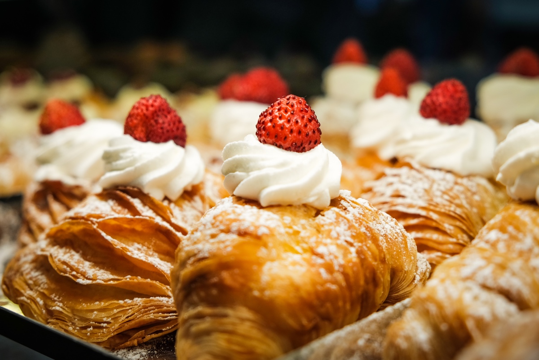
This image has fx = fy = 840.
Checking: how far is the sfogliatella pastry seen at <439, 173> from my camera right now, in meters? 0.435 meters
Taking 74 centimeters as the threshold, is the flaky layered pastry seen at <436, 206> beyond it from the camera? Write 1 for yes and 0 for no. 0
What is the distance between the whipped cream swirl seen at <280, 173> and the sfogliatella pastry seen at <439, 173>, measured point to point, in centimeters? 11.4 centimeters
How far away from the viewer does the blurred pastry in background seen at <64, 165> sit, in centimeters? 48.5 centimeters
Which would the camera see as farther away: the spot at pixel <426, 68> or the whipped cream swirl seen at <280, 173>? The spot at pixel <426, 68>
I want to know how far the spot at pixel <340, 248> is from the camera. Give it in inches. 13.7 inches
